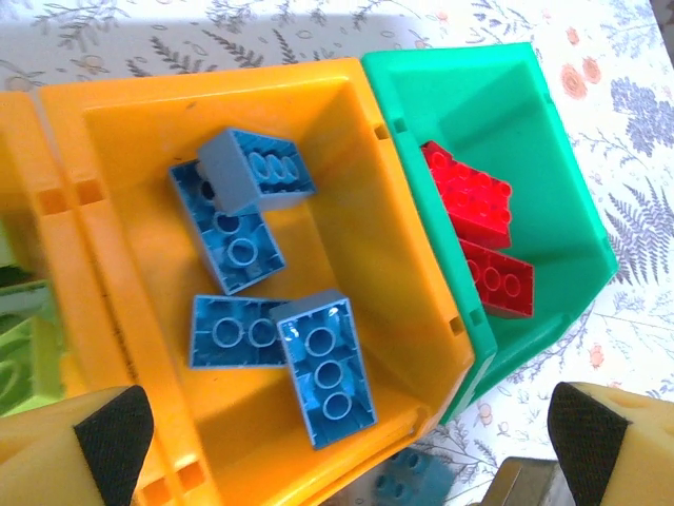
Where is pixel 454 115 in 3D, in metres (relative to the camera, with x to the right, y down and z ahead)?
(0.074, -0.090, 0.265)

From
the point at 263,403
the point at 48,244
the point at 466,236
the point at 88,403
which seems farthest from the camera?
the point at 466,236

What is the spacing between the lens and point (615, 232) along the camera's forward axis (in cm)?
37.3

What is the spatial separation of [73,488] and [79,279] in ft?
0.210

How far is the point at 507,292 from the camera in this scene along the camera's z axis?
230 mm

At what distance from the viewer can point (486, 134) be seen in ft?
0.877

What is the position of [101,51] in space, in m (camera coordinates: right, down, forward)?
(-0.120, -0.102, 0.204)

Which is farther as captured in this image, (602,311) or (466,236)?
(602,311)

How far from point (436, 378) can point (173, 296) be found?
129mm

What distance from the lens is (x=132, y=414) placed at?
0.087 m

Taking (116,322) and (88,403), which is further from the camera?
(116,322)

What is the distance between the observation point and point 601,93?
40.6 centimetres

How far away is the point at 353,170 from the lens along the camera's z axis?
0.628 feet

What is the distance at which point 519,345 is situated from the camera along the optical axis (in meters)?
0.233

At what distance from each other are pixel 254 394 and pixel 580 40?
44.8 centimetres

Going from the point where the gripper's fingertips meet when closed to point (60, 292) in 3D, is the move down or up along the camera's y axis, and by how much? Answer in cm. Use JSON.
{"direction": "up", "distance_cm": 2.3}

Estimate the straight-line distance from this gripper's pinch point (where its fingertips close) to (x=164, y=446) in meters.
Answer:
0.061

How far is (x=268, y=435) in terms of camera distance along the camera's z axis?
202mm

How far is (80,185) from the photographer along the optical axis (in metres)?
0.120

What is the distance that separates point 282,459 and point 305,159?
0.149 metres

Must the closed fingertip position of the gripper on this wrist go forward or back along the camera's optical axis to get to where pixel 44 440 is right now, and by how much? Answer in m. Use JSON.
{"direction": "back", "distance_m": 0.027}

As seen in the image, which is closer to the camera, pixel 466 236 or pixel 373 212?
pixel 373 212

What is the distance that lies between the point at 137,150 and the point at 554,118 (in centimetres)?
21.6

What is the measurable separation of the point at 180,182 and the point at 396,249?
10.3cm

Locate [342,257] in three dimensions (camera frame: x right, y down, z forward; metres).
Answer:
(0.001, 0.002, 0.223)

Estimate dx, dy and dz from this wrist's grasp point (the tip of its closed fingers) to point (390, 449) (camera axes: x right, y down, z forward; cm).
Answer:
(2.2, 6.0, 10.4)

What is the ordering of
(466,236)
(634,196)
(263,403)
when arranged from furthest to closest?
(634,196), (466,236), (263,403)
